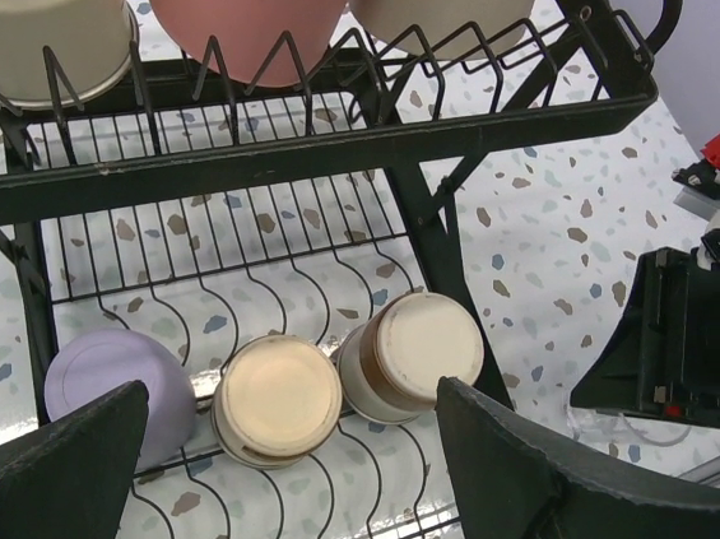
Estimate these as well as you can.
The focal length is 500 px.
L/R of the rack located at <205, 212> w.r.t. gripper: left
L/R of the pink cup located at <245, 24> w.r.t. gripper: left
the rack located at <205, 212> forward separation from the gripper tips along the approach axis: 25.0 cm
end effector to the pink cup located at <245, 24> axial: 12.0 cm
